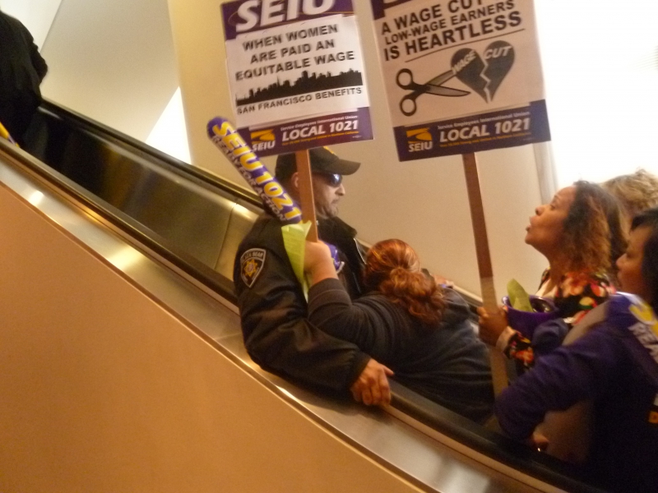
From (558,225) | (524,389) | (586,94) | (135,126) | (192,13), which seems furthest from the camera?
(135,126)

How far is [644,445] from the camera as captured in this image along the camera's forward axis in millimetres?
1030

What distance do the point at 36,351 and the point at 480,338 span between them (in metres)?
1.41

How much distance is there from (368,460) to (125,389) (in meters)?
0.79

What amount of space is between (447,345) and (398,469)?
441mm

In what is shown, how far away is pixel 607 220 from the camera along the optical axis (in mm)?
1503

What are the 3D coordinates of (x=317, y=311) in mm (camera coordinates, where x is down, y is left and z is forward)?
(143, 24, 1210)

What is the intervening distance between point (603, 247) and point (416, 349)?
0.56 m

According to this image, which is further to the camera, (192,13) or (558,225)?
(192,13)

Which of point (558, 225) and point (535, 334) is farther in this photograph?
point (558, 225)

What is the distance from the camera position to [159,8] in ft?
15.0

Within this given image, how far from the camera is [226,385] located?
1.35 metres

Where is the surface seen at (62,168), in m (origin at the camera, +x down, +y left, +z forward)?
(-0.51, 1.73, 3.61)

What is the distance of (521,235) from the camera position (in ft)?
8.98

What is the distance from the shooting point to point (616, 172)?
2406 millimetres

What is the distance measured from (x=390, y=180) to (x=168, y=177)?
1.23 meters

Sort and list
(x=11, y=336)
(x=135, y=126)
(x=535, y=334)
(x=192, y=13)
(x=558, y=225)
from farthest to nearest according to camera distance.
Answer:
1. (x=135, y=126)
2. (x=192, y=13)
3. (x=11, y=336)
4. (x=558, y=225)
5. (x=535, y=334)

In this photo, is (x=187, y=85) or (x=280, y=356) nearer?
(x=280, y=356)

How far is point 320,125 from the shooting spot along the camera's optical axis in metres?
1.29

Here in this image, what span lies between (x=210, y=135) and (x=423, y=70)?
51 cm

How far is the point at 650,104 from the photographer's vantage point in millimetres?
2287

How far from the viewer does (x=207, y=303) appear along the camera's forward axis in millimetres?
1529

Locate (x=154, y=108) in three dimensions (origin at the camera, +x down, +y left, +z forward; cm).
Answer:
(-129, 163, 516)
